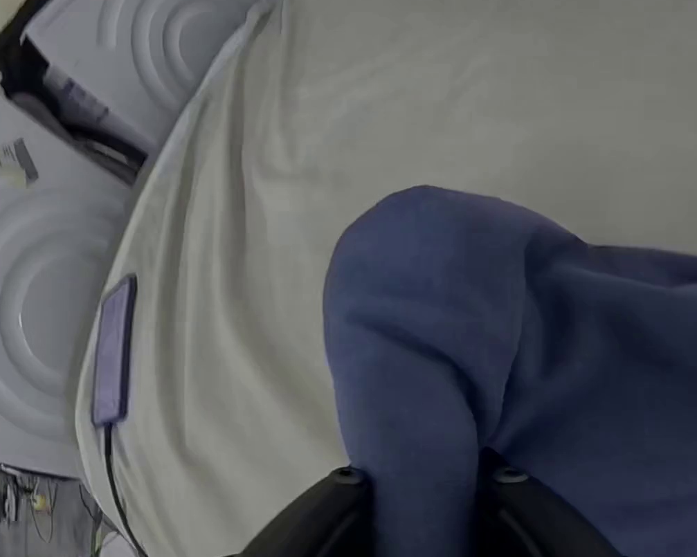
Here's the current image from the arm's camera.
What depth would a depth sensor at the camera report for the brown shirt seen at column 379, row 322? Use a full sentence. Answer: No brown shirt in view, so I can't say.
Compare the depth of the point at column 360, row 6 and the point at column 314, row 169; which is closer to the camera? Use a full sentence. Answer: Of the two, the point at column 360, row 6 and the point at column 314, row 169, the one nearest the camera is the point at column 314, row 169.
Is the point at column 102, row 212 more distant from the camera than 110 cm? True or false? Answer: False
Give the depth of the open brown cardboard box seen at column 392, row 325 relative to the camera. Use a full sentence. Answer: I don't see any open brown cardboard box in this image.
